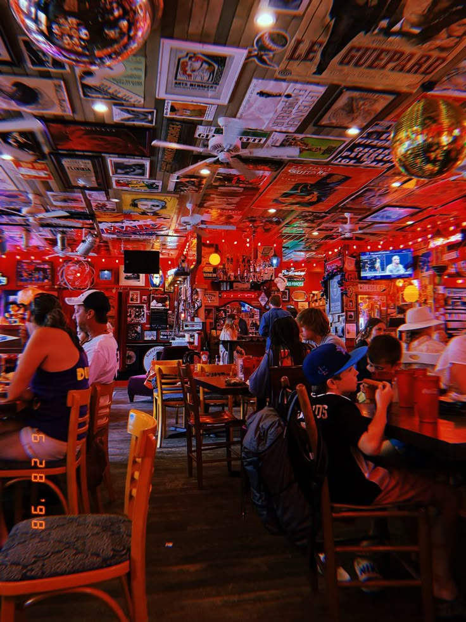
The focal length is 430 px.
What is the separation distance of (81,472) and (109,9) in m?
2.65

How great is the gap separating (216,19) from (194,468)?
4240 mm

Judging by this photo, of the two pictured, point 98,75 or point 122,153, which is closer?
point 98,75

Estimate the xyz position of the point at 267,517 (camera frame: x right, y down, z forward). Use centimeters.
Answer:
(18, 106, 224)

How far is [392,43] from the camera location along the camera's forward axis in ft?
12.6

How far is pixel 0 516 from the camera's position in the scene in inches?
98.3

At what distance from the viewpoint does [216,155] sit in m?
6.30

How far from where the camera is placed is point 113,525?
1.59 m

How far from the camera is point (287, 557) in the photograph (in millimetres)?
2656

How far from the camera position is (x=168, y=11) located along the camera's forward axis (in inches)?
140

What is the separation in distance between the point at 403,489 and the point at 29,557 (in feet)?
5.24

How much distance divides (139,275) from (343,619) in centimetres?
1293

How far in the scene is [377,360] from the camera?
9.02 ft

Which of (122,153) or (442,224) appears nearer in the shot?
(122,153)

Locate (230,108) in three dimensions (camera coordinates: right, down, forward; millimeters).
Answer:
(-26, -2378, 5121)

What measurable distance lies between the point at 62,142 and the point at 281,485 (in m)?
5.60

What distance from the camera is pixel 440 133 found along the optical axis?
9.53 feet

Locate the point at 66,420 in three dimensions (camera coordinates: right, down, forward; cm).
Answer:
(-95, 63, 249)

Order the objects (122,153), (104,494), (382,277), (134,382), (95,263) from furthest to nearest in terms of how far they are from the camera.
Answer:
1. (95,263)
2. (382,277)
3. (134,382)
4. (122,153)
5. (104,494)

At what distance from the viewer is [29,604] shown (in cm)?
137

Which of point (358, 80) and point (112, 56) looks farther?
point (358, 80)

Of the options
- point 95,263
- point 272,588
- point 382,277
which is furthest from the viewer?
point 95,263

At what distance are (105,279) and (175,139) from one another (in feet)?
28.9
